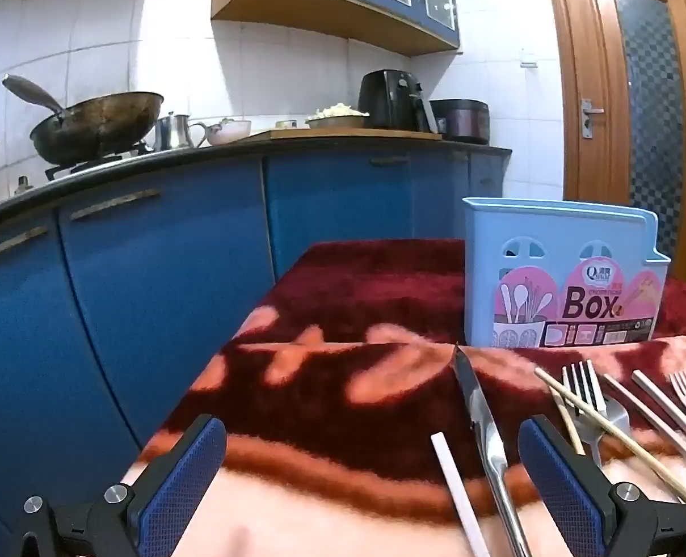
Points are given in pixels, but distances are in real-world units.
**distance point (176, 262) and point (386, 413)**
about 477 mm

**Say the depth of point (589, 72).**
about 1014 mm

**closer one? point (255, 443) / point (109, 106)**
point (255, 443)

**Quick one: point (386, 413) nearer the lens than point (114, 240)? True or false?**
true

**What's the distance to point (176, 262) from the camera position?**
about 541 mm

